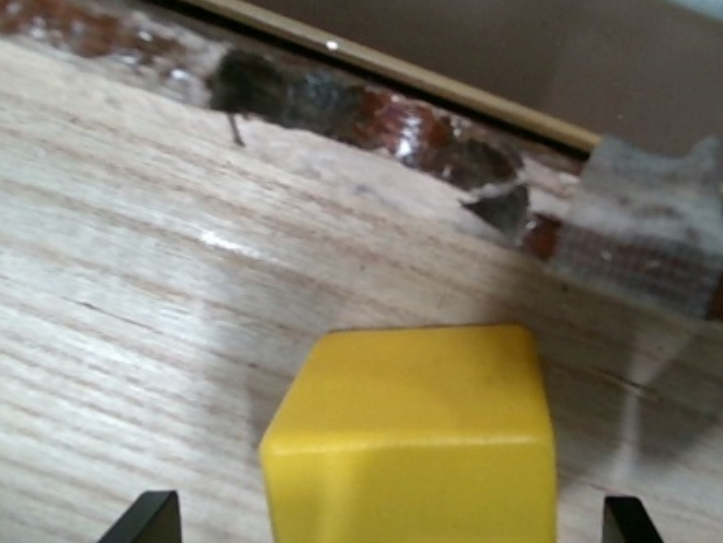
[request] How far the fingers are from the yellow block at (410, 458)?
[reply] approx 5.3 centimetres
